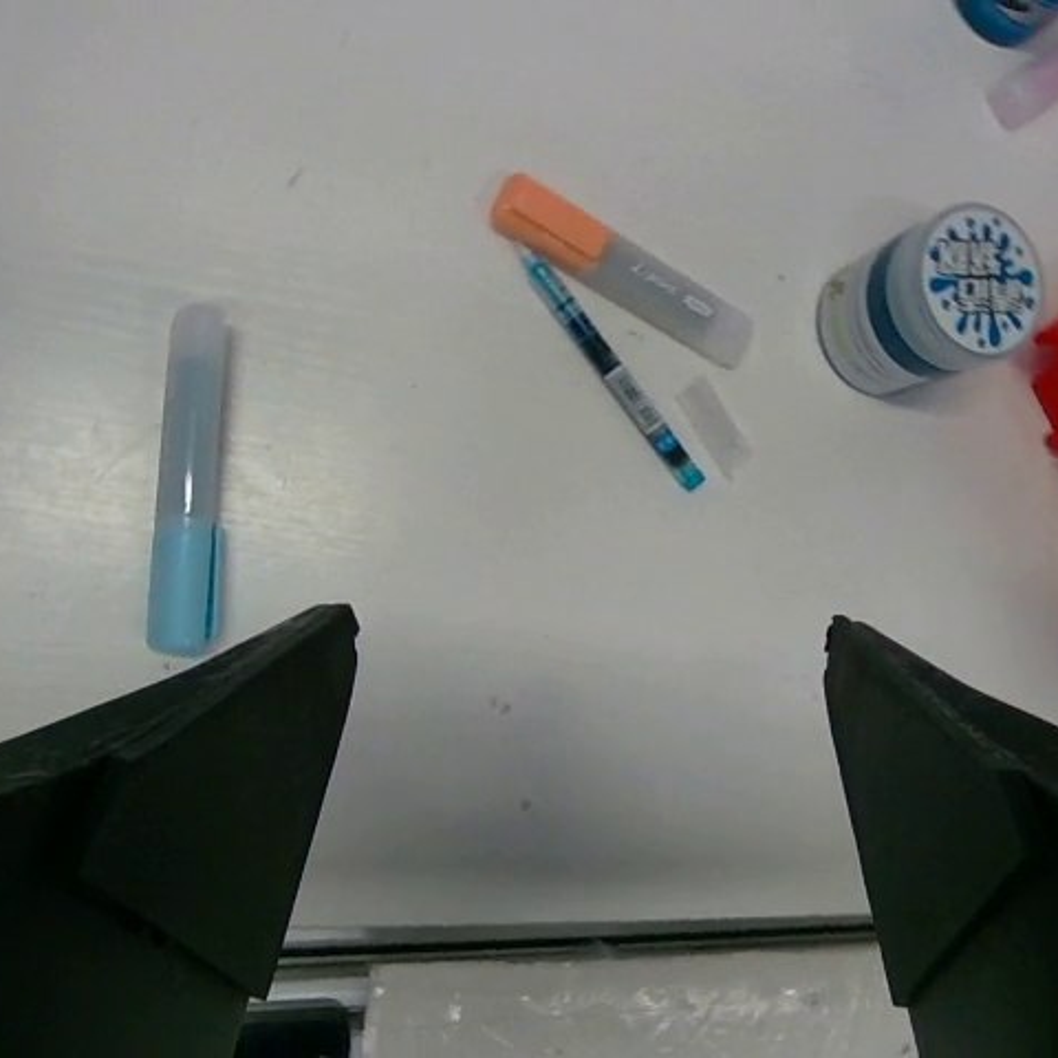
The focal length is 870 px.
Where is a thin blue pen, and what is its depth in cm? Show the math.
Location: (607, 371)
Edges: (524, 253), (697, 487)
Size in the image = sqrt((697 - 524)^2 + (487 - 253)^2) = 291 px
Real size ≈ 11.7 cm
Depth = focal length * real size / size in the image = 870 * 11.7 / 291 = 35.0 cm
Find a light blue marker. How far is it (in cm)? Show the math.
Location: (188, 472)
Edges: (185, 655), (194, 305)
Size in the image = sqrt((194 - 185)^2 + (655 - 305)^2) = 350 px
Real size ≈ 11.8 cm
Depth = focal length * real size / size in the image = 870 * 11.8 / 350 = 29.3 cm
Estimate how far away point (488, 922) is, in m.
0.329
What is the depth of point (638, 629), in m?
0.355
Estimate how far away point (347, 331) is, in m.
0.322
